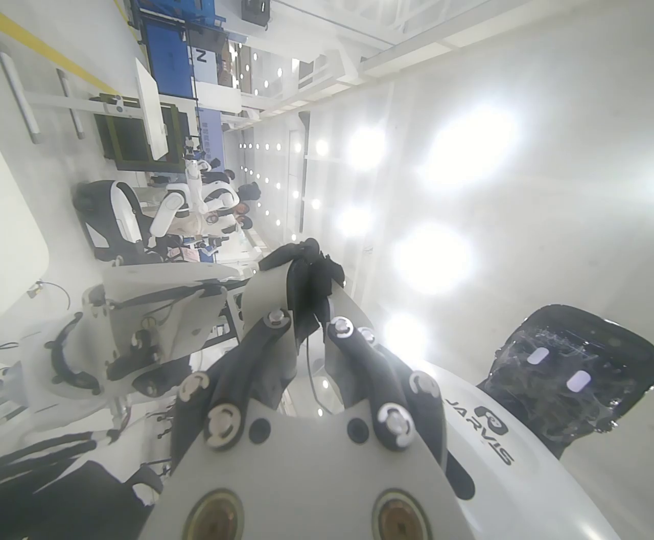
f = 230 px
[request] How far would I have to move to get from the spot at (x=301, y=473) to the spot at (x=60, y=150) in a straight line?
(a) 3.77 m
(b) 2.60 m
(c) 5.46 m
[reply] (b) 2.60 m
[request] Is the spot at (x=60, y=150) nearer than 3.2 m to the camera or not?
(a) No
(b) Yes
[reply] (b) Yes
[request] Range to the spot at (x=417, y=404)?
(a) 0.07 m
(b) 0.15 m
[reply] (a) 0.07 m
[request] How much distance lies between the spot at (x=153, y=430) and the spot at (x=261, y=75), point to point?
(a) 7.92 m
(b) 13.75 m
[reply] (a) 7.92 m
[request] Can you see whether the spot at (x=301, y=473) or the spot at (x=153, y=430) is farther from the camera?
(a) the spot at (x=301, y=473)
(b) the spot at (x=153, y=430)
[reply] (b) the spot at (x=153, y=430)
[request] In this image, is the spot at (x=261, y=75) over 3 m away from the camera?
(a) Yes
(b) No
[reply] (a) Yes
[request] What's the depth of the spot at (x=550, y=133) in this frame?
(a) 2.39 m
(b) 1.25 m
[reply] (a) 2.39 m
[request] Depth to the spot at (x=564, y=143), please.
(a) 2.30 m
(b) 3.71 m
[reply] (a) 2.30 m
